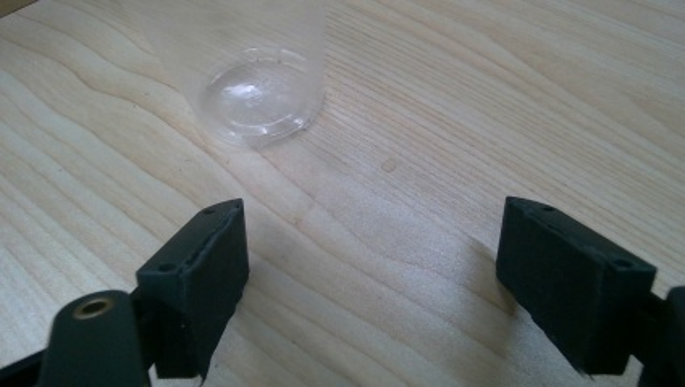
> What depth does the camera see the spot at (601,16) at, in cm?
16.4 cm
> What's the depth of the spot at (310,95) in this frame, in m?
0.132 m
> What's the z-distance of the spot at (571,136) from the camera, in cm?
12.9 cm
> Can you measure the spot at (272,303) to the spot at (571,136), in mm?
120 mm
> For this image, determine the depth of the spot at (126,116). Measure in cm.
13.2 cm
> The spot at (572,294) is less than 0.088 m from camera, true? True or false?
true
